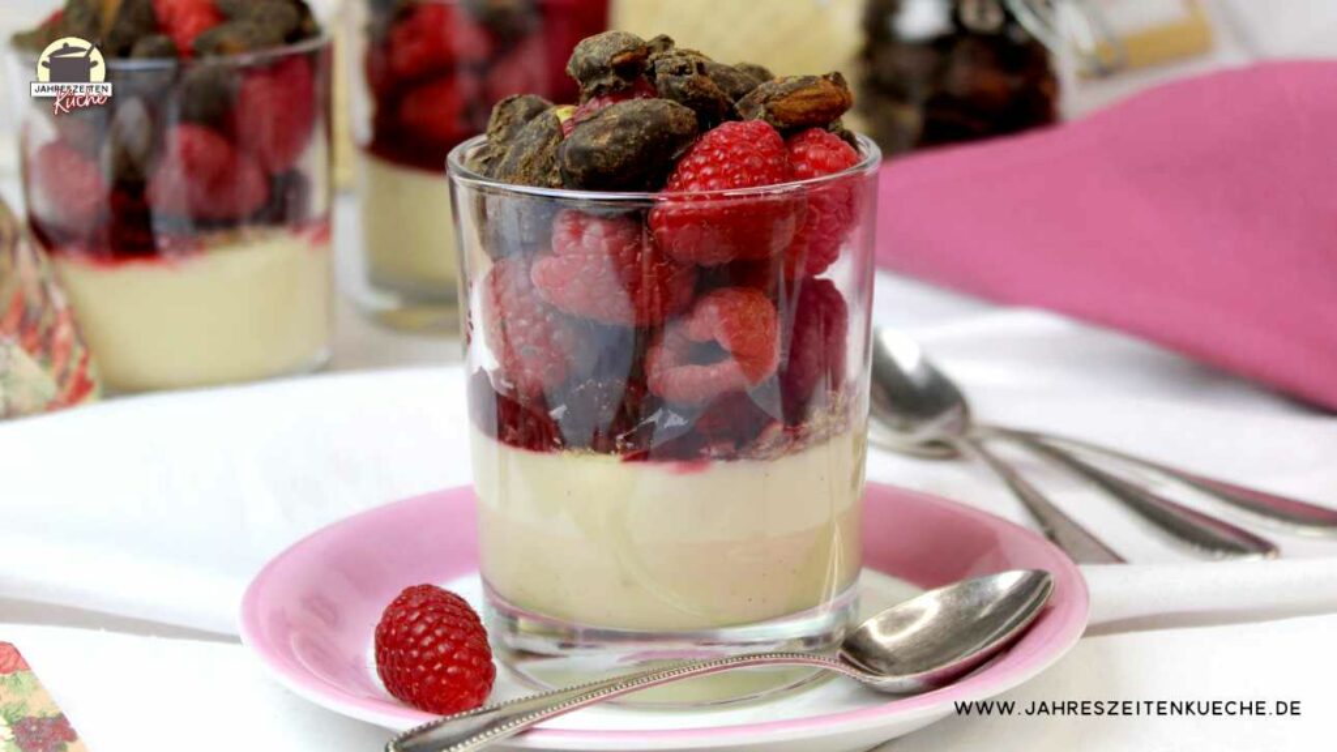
- How big is the depth gap between point 404,264 and point 648,218?
(A) 150 mm
(B) 301 mm
- B
- Which is closer to where the photo was taken from, the spoon bowl at 944,632 or the silver spoon at 952,426?
(A) the silver spoon
(B) the spoon bowl
- B
- How far off is point 817,94 from whoever took this picture?
(A) 145 mm
(B) 252 mm
(C) 439 mm
(D) 83 mm
- C
